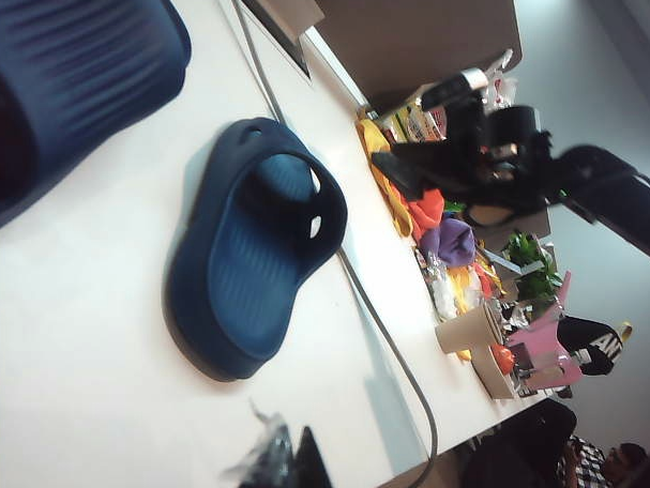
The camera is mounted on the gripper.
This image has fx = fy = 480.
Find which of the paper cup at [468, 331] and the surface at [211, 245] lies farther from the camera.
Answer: the paper cup at [468, 331]
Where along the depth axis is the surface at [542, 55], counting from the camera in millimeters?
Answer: around 4373 millimetres
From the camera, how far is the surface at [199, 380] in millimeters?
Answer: around 279 millimetres
